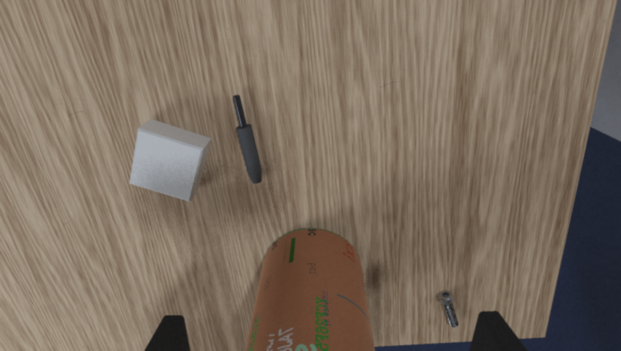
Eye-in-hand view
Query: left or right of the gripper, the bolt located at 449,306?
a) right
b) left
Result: a) right
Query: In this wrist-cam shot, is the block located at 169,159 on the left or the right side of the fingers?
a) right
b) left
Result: b) left
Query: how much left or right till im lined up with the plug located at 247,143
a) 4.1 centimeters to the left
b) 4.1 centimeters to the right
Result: a) 4.1 centimeters to the left
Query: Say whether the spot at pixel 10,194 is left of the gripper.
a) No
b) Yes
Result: b) Yes
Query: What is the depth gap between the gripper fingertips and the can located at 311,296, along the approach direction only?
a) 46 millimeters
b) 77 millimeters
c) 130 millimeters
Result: a) 46 millimeters
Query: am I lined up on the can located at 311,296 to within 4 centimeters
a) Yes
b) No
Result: a) Yes
